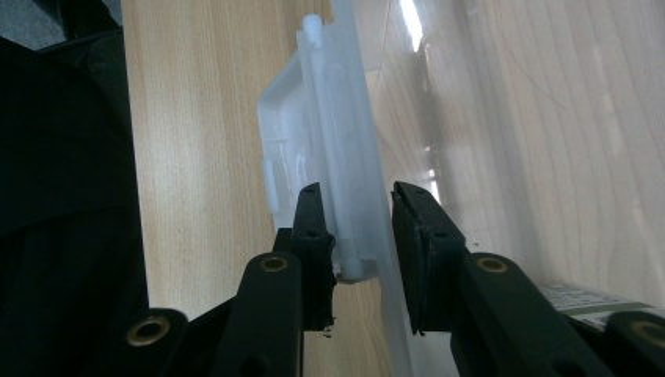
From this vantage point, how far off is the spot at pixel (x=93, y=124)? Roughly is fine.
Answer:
0.23 m.
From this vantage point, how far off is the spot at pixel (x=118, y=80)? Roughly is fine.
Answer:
0.29 m.
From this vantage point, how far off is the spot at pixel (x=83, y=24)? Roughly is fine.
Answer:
0.37 m.
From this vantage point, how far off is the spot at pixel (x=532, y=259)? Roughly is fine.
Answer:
0.16 m.
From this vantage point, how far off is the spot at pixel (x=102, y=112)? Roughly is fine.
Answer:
0.25 m.
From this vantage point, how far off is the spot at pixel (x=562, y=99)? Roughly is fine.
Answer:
0.17 m.
